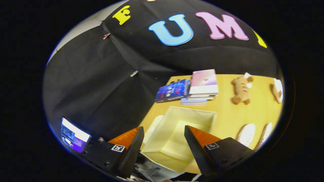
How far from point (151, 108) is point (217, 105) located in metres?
0.485

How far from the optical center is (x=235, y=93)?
386mm

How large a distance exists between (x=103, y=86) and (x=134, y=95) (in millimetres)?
379

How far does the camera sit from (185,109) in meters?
0.306

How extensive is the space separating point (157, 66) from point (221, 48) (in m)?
0.662

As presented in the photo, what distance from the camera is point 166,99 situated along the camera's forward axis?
584 mm

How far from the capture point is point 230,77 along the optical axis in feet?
1.625

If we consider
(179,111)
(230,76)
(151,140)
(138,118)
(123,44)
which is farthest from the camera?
(138,118)

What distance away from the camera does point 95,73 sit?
22.41 inches

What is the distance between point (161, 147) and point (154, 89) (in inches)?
33.11

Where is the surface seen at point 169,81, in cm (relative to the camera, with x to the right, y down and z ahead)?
(5.5, -15.8, 86.5)

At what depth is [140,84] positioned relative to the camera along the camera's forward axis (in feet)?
3.328

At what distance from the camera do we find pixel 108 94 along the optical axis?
0.692 metres

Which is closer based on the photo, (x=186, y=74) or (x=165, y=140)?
(x=165, y=140)

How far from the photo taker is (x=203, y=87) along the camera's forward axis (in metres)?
0.429

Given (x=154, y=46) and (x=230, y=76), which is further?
(x=154, y=46)

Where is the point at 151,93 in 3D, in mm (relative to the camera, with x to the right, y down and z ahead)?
(-181, -10, 1142)

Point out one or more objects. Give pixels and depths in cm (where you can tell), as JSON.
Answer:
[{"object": "cream fabric storage box", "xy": [177, 131], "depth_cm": 40.2}, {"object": "pink cover", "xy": [203, 83], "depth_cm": 45.0}, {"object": "brown teddy bear", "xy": [241, 89]}, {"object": "blue book", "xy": [172, 91], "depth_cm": 59.2}, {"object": "wooden table", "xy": [235, 113]}, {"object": "lit screen", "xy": [73, 136]}]
